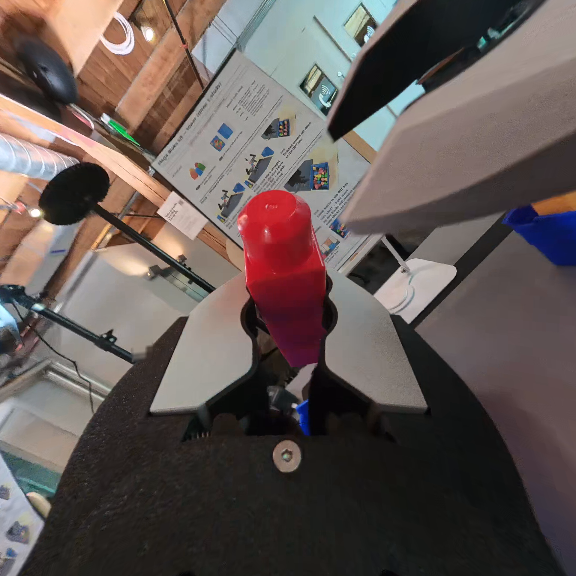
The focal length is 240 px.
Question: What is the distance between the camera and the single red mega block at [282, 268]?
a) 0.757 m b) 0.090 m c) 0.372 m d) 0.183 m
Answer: b) 0.090 m

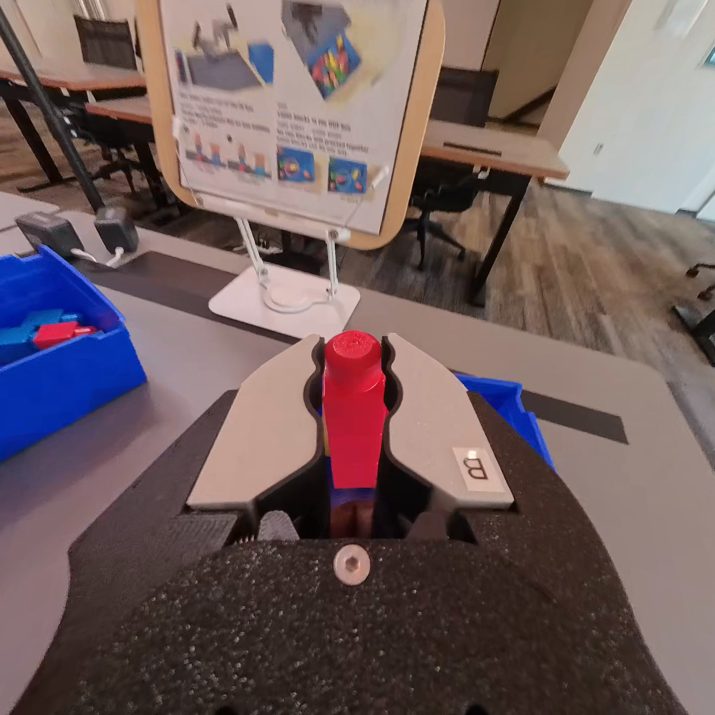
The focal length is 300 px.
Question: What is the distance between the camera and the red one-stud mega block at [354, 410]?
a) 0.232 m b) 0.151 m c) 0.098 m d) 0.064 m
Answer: b) 0.151 m

